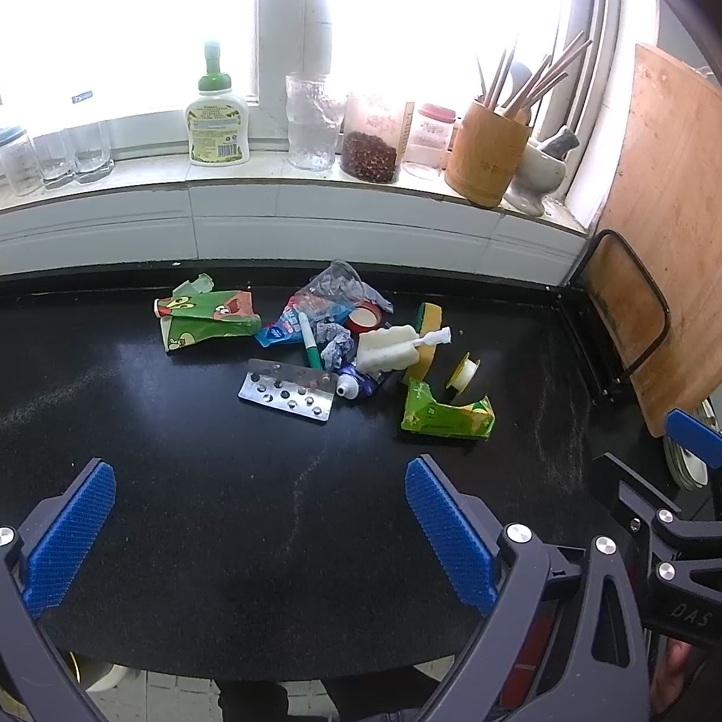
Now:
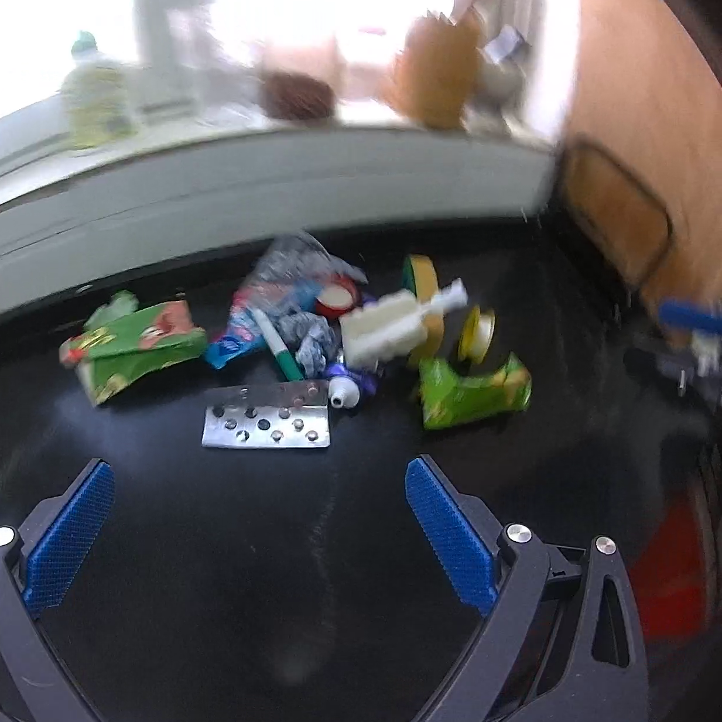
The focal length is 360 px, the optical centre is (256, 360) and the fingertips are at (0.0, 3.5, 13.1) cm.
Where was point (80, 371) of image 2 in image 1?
[162, 323]
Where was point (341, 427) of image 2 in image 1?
[341, 411]
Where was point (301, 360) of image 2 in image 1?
[323, 356]
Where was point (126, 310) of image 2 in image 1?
[206, 288]
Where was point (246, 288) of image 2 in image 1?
[299, 296]
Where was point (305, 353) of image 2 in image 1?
[327, 352]
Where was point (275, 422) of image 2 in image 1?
[293, 395]
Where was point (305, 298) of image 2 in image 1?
[340, 313]
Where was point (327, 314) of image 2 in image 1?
[353, 328]
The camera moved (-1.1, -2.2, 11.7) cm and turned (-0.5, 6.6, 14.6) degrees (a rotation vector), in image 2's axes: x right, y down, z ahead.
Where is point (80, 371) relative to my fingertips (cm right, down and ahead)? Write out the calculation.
Match in image 1: (162, 323)
Lens distortion: too large to triangulate
Depth by eye ≈ 32.1 cm
Right of the camera ≈ -17.2 cm
Down from the camera ≈ 1.1 cm
Offset = (right, down, depth) − fingertips = (-17.2, 1.1, 32.1) − (0.0, 3.5, 13.1) = (-17.2, -2.4, 19.0) cm
If I closed now, would that point be between the fingertips? no
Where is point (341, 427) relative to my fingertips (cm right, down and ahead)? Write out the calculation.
Match in image 1: (341, 411)
Lens distortion: small
With the camera's turn undone = (341, 411) rotated by (0.5, -6.6, -14.6) degrees = (308, 389)
Disparity in y = 389 − 427 = -38 px
Pixels from centre = 389 − 360 = 29 px
Depth = (focal length × move down − pixels from centre × move ahead) ÷ disparity = (360 × (-2.2) − 29 × 11.7) ÷ (-38) = (-792 − 339.3) ÷ (-38) = -1131.3 ÷ (-38) = 29.8 cm
Right of the camera ≈ 7.2 cm
Down from the camera ≈ 5.7 cm
Offset = (right, down, depth) − fingertips = (7.2, 5.7, 29.8) − (0.0, 3.5, 13.1) = (7.2, 2.2, 16.7) cm
If I closed now, would that point be between the fingertips? no
